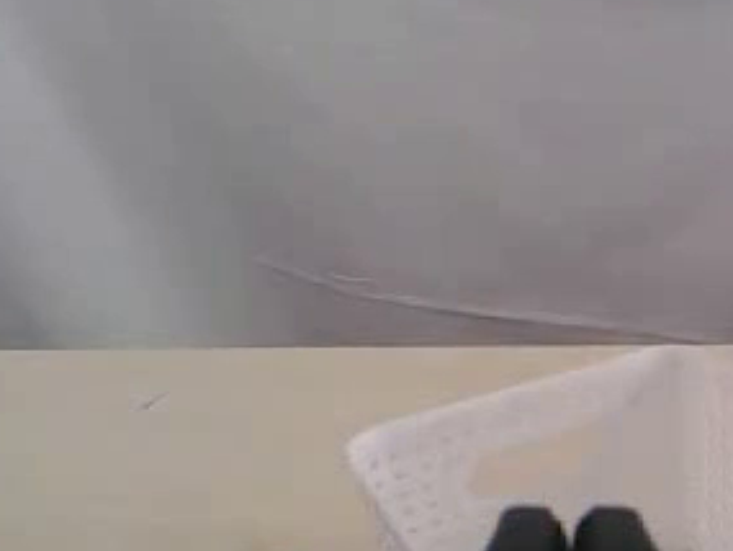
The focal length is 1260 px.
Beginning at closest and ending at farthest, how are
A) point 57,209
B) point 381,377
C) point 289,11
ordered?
point 381,377
point 289,11
point 57,209

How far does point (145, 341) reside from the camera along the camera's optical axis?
1.070 metres

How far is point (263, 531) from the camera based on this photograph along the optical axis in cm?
57.7

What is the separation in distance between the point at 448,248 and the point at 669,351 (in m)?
0.513

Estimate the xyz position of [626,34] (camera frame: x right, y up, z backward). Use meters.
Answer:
(0.183, 0.170, -0.882)

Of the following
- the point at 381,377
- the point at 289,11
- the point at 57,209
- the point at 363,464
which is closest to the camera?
the point at 363,464

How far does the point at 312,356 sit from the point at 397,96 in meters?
0.270

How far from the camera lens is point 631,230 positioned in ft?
3.123

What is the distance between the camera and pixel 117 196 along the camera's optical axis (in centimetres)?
102.4

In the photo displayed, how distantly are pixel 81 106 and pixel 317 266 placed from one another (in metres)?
0.213

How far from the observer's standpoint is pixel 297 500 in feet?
1.967

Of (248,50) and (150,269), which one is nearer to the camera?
(248,50)

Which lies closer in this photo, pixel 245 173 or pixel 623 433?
pixel 623 433

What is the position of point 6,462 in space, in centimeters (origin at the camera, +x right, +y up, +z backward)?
(-18.1, -9.5, -67.9)

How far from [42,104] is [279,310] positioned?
0.237 metres

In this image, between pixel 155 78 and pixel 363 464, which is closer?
pixel 363 464

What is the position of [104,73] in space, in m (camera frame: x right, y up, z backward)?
(-0.192, 0.150, -0.982)

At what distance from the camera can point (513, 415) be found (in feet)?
1.556

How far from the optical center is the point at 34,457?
2.236 feet

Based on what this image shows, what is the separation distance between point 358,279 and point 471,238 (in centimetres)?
10.0

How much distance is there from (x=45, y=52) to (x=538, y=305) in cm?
41.7

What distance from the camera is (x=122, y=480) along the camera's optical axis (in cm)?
64.4

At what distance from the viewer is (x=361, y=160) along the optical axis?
976mm
